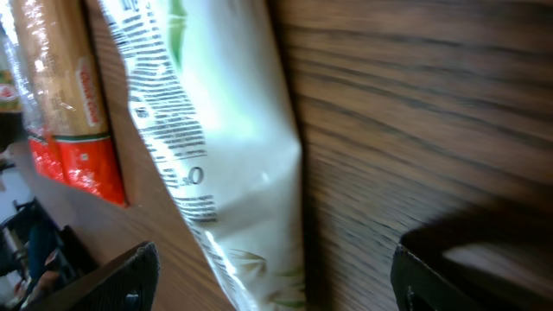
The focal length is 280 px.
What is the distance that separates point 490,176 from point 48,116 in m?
0.264

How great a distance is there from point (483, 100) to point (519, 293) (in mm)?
54

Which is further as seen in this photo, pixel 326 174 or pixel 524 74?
pixel 326 174

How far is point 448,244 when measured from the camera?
0.278 ft

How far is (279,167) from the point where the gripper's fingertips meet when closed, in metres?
0.031

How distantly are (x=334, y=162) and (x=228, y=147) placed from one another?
39 mm

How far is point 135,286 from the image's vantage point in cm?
8.0

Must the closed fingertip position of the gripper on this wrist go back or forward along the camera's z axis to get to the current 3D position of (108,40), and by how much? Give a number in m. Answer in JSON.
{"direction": "forward", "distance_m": 0.094}

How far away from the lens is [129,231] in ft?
0.908

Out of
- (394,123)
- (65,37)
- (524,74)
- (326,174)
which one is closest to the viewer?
(524,74)

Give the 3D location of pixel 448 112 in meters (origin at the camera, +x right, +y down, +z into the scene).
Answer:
(0.047, -0.011, 0.075)

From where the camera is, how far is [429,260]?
9.0cm

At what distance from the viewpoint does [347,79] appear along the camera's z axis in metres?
0.090

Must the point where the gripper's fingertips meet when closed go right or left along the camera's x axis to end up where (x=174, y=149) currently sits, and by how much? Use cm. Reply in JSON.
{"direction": "left", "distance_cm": 3.4}

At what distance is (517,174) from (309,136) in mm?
61

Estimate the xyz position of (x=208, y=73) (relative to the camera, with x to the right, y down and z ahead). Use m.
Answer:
(-0.020, -0.024, 0.085)

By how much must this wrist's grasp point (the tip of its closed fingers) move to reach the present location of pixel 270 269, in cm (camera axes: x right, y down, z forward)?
(-0.1, 0.8, 1.0)

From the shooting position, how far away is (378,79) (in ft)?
0.275

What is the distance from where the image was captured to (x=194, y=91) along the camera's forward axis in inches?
3.40

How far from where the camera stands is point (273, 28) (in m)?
0.101

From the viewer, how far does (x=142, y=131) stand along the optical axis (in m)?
0.101

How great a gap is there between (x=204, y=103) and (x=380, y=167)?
0.198 feet

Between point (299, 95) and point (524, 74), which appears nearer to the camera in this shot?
point (524, 74)

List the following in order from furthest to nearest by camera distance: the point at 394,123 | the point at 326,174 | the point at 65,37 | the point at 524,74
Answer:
the point at 65,37, the point at 326,174, the point at 394,123, the point at 524,74

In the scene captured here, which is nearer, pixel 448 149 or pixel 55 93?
pixel 448 149

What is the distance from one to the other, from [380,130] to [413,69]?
0.065 feet

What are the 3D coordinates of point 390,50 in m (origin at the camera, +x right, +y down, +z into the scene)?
(0.033, -0.030, 0.079)
